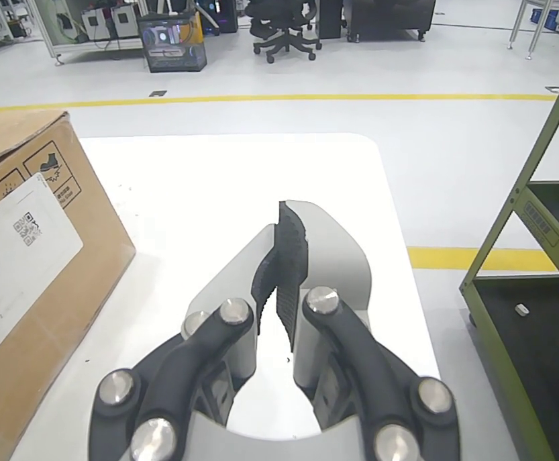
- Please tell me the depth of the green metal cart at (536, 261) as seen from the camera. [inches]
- 41.0 in.
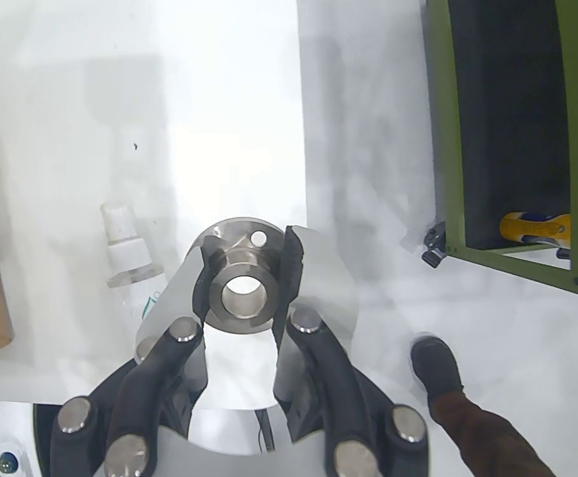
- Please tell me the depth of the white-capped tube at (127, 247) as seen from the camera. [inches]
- 8.2 in.
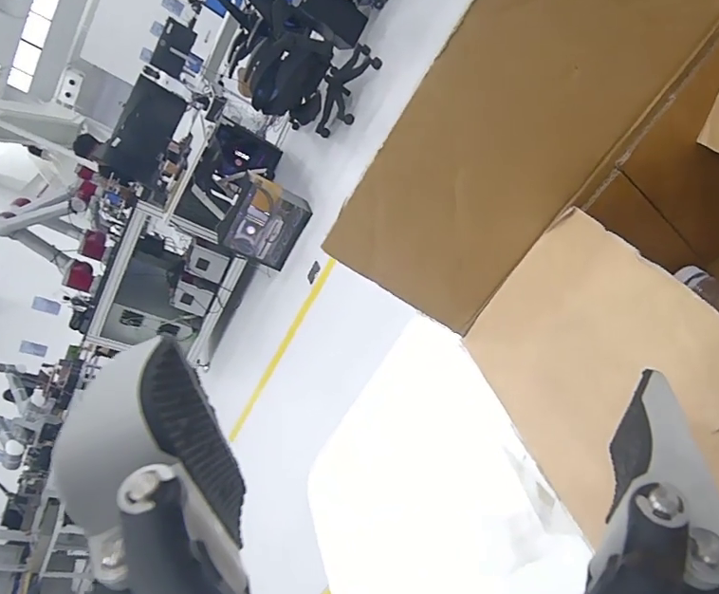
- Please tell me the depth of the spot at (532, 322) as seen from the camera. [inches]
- 10.8 in.
